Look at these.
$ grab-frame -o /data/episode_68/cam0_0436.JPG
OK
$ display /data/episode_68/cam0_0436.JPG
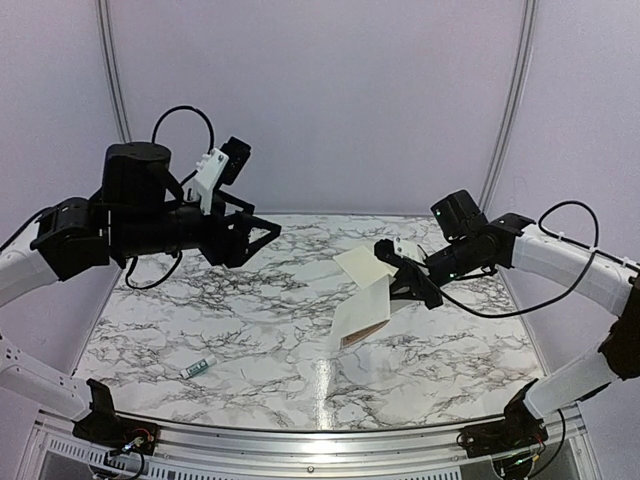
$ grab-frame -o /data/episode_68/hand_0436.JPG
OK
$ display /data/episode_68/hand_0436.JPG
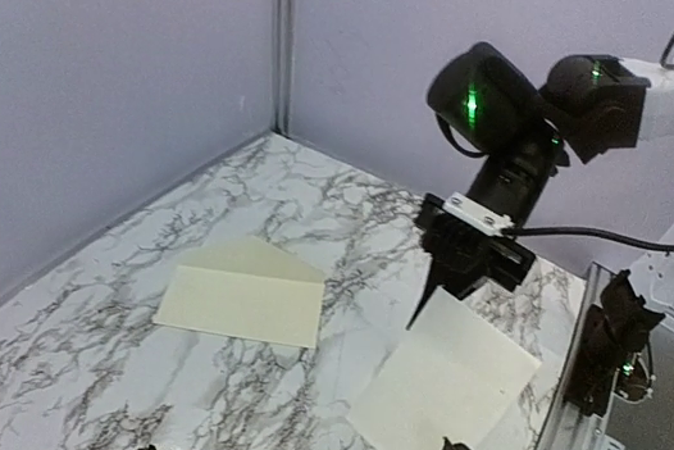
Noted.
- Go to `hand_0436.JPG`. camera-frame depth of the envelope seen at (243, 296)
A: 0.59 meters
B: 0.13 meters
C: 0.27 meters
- A
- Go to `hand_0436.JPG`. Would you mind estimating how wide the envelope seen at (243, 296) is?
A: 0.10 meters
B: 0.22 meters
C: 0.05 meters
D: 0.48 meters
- B
